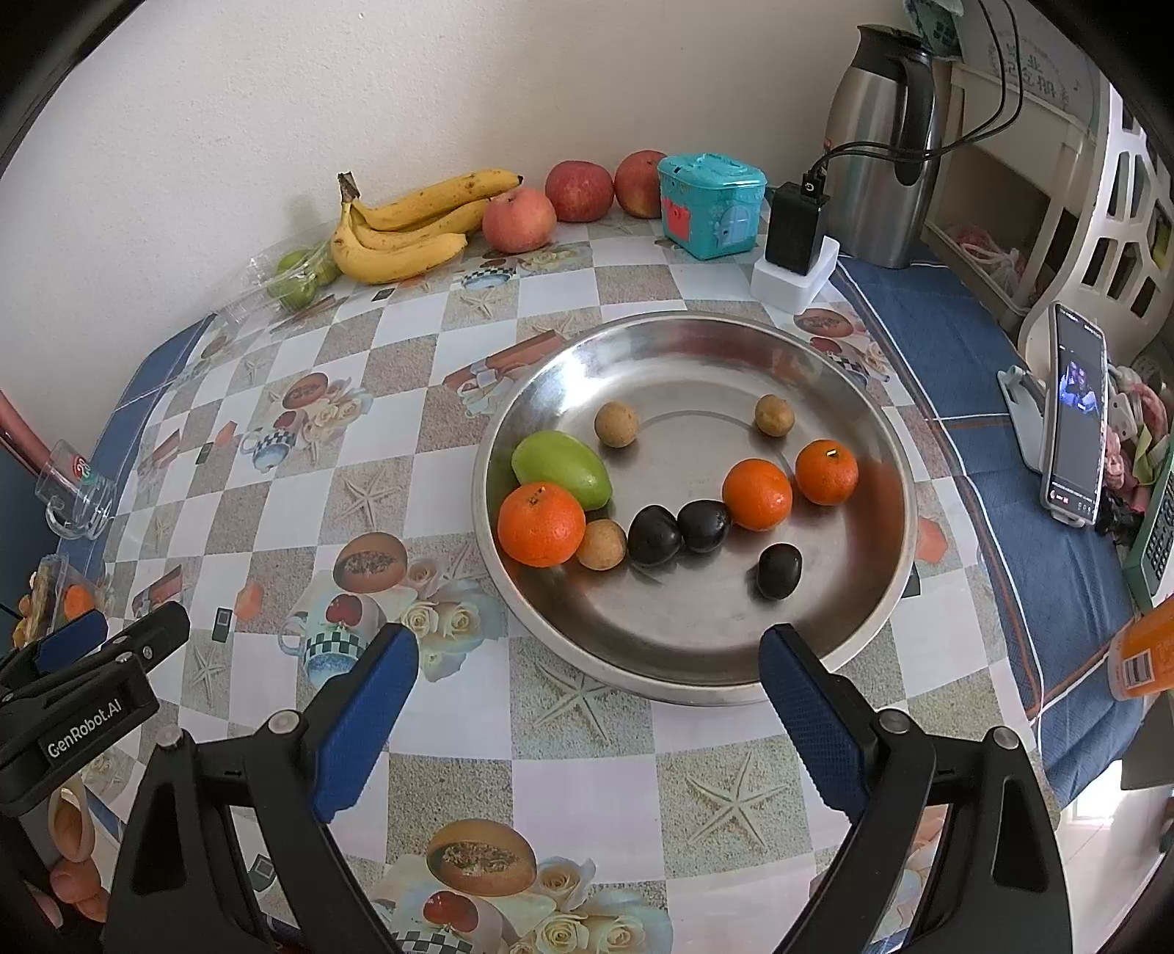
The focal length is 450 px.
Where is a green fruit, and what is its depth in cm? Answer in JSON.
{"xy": [562, 470], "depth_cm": 22.5}
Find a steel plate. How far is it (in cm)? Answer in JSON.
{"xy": [866, 412], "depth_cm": 22.5}
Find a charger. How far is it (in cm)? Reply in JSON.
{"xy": [795, 254], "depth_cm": 28.2}
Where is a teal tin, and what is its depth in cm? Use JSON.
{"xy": [710, 206], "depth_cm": 30.8}
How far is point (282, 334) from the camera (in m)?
0.40
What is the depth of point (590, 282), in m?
0.35
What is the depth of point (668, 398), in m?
0.28
